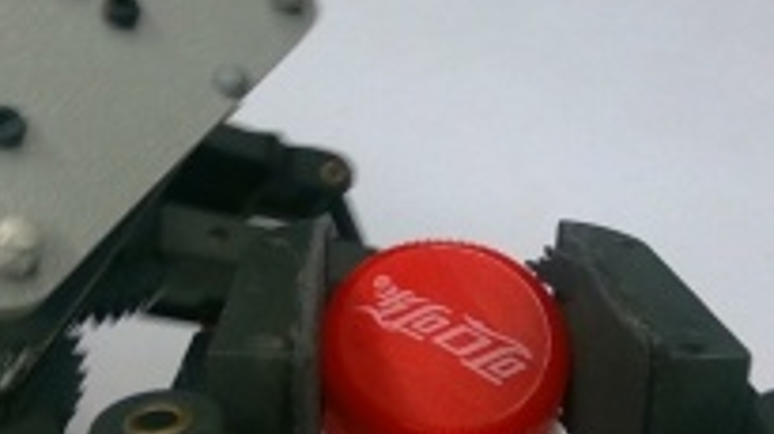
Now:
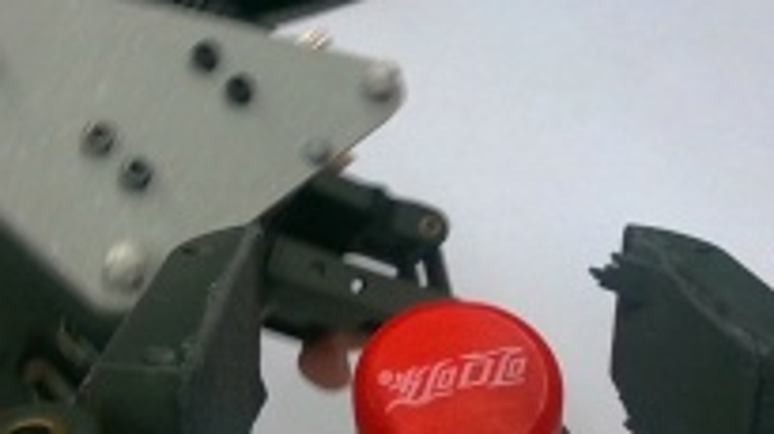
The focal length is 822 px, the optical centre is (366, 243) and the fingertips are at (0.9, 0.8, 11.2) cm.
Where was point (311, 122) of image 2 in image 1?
[218, 45]
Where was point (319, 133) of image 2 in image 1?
[229, 59]
